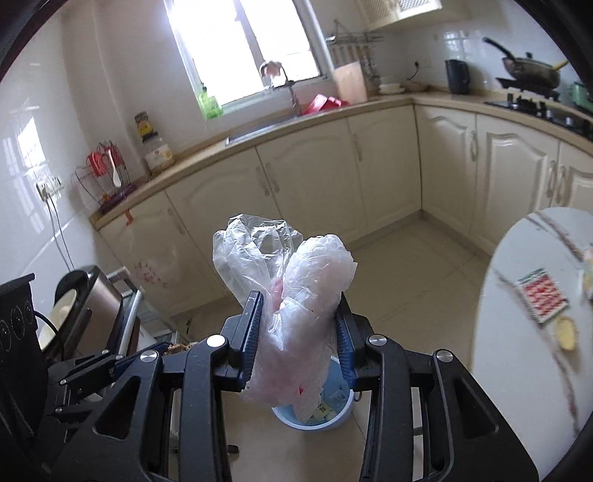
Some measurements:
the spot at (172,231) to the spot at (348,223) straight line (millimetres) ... 926
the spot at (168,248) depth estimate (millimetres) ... 1024
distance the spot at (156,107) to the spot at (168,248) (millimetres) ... 938
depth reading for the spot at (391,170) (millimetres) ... 1152
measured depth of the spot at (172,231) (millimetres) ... 989
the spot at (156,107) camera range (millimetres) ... 1102
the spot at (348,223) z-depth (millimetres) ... 1253
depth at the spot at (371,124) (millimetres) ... 988
